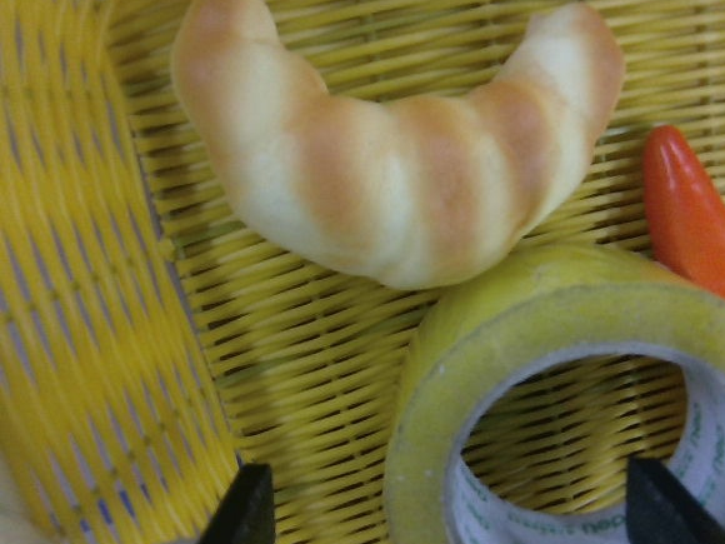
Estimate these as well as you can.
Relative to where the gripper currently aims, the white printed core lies 78 mm to the right and 3 mm up.
